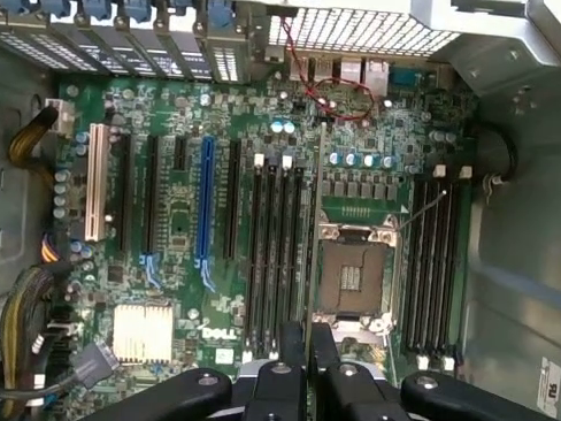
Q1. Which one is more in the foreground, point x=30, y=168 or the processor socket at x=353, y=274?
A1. point x=30, y=168

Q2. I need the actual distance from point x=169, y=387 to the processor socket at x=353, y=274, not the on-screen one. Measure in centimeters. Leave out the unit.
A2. 27.5

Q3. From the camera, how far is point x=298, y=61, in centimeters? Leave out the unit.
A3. 32.9

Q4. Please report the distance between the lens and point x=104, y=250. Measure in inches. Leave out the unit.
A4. 13.7

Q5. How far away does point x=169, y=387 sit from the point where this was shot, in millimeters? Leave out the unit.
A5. 98

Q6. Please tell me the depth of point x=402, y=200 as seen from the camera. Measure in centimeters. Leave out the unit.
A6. 35.9

